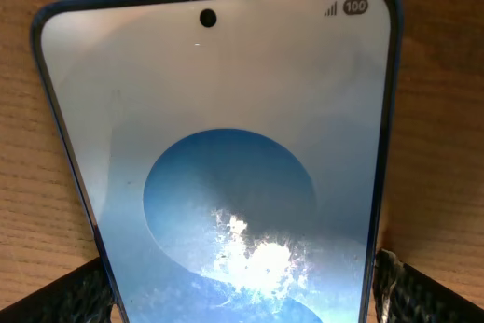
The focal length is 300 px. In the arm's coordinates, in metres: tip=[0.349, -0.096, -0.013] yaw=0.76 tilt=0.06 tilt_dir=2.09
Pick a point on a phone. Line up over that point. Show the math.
Phone: pixel (220, 97)
Going straight down, the gripper lands at: (245, 275)
Offset right in the picture ≈ -0.006 m
Offset up in the picture ≈ 0.056 m
Picture right, in the arm's axes = (cos(yaw), sin(yaw)) = (cos(0.76), sin(0.76)) = (0.725, 0.689)
Picture up, in the arm's axes = (-sin(yaw), cos(yaw)) = (-0.689, 0.725)
Move = offset right × picture right + offset up × picture up = -0.006 × (0.725, 0.689) + 0.056 × (-0.689, 0.725) = (-0.043, 0.036) m
Target = tip + move = (0.349, -0.096) + (-0.043, 0.036) = (0.306, -0.060) m
Length of the move = √((-0.043)² + 0.036²) = 0.056 m
Lined up before the move (within 0.02 m)? 0.056 ≥ 0.02, so no
